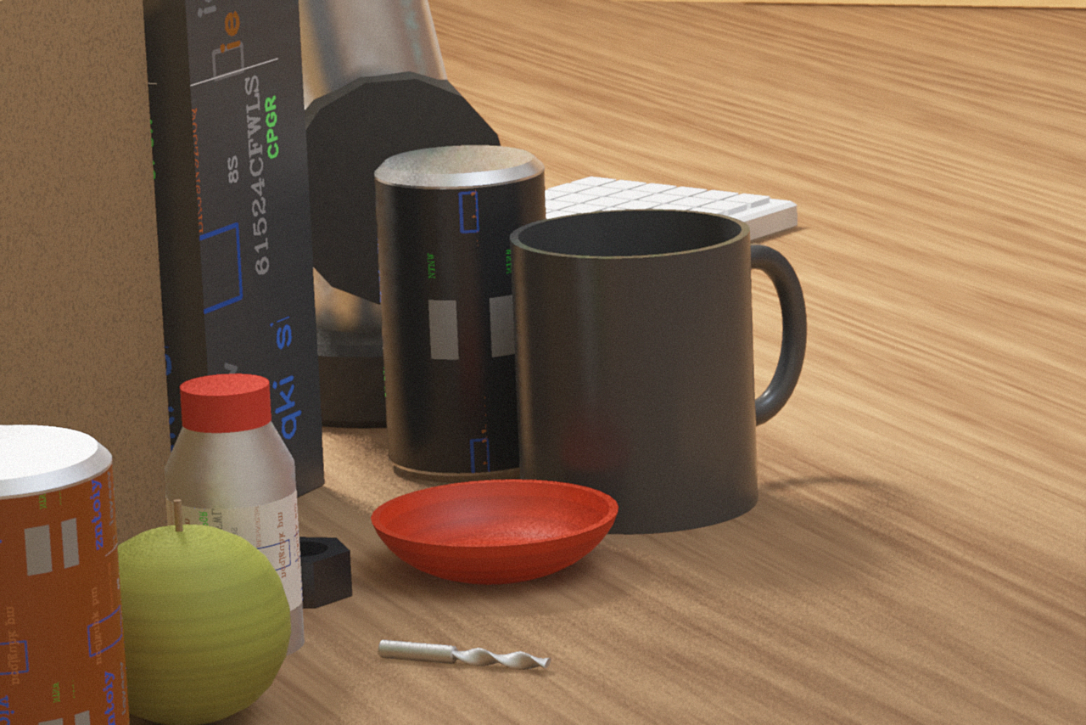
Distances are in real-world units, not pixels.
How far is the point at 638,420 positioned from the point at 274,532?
18.4cm

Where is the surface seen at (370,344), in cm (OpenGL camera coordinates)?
(-7.0, 0.7, -173.8)

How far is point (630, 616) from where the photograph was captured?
4.836 ft

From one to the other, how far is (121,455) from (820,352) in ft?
1.320

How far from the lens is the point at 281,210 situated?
161.6cm

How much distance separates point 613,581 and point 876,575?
0.093 meters

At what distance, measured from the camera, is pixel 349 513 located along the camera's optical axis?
1620 mm

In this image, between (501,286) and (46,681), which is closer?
(46,681)

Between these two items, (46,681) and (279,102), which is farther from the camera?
(279,102)

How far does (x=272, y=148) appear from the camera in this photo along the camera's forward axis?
63.28 inches

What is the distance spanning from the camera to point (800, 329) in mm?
1643

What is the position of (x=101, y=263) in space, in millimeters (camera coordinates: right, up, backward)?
(-158, 35, -1525)

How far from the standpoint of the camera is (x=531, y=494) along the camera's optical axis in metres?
1.570

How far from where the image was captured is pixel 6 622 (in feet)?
4.144

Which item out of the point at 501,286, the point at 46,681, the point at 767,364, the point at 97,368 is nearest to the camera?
the point at 46,681

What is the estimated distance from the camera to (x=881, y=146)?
7.537 feet

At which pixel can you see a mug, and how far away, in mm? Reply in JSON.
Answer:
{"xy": [647, 360], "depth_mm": 1559}

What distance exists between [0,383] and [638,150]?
0.900 m
